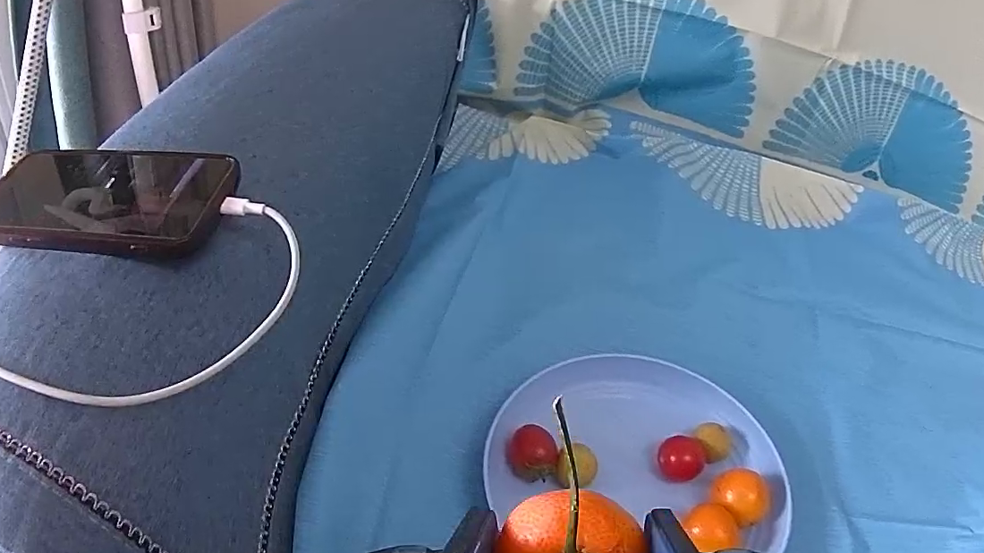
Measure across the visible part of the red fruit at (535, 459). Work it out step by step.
True size: about 3.3 cm
Opposite edges: (519, 427), (544, 477)
Size in the image = sqrt((544 - 519)^2 + (477 - 427)^2) = 56 px
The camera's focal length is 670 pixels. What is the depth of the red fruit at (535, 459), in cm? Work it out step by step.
Distance from the camera = focal length * true size / size in the image = 670 * 3.3 / 56 = 39.5 cm
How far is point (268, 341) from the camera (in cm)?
31.4
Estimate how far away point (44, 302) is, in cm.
22.7
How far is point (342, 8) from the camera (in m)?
0.49
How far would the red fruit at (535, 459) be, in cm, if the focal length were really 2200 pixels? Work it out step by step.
Distance from the camera = focal length * true size / size in the image = 2200 * 3.3 / 56 = 129.6 cm
